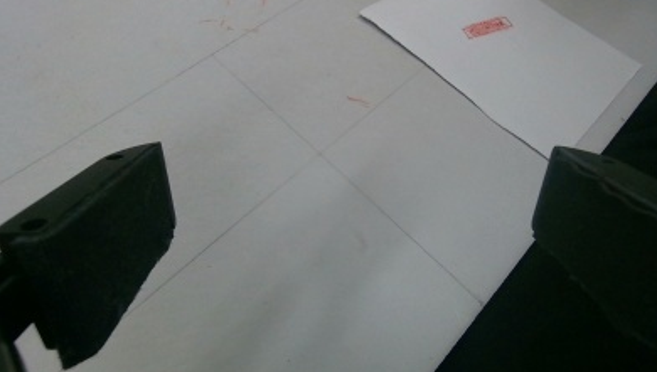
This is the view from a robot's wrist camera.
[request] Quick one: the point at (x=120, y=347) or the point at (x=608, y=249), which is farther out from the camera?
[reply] point at (x=120, y=347)
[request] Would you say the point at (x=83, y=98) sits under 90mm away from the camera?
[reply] No.
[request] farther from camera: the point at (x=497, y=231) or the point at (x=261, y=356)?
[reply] point at (x=497, y=231)
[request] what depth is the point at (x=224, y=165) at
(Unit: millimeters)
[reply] 185
